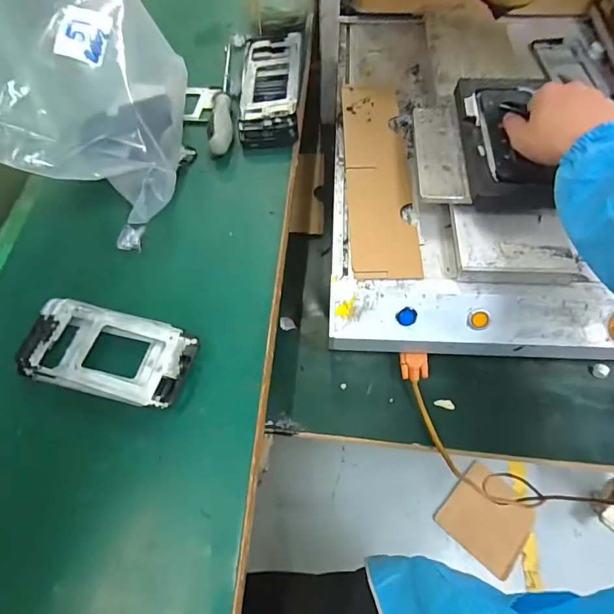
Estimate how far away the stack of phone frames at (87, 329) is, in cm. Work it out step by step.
Edges: (28, 333), (186, 373)
True span ≈ 15.7 cm
Span in the image = √((186 - 28)² + (373 - 333)²) = 163 px
Focal length ≈ 410 px
Distance from the camera = focal length × true span / span in the image = 410 × 15.7 / 163 = 39.5 cm
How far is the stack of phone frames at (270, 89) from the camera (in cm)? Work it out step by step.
Edges: (273, 36), (267, 148)
True span ≈ 14.9 cm
Span in the image = √((273 - 267)² + (148 - 36)²) = 112 px
Distance from the camera = focal length × true span / span in the image = 410 × 14.9 / 112 = 54.5 cm
